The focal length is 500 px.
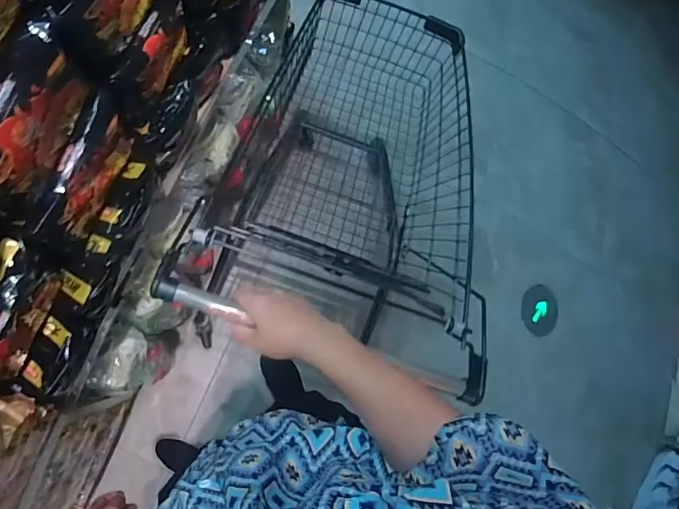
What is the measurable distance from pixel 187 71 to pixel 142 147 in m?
0.141

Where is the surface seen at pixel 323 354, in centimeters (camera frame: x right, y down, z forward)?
(-1.5, 10.5, 52.2)

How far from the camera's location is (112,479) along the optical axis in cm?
120.9

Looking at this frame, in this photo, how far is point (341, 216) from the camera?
1166 millimetres

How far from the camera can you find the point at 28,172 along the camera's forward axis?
0.419 meters

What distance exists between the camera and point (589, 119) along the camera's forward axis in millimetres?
1903

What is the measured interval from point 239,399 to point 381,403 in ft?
3.263

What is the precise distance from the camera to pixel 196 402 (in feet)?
4.441

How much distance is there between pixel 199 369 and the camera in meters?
1.379

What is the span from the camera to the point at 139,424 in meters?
1.304

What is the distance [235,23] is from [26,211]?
46.9 centimetres

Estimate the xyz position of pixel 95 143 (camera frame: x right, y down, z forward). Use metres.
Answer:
(-0.275, -0.134, 0.518)

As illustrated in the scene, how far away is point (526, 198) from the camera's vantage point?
1.758 m

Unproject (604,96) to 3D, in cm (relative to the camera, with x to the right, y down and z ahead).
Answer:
(127.1, -71.1, 198.5)

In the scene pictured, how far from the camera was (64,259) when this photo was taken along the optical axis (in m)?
0.564
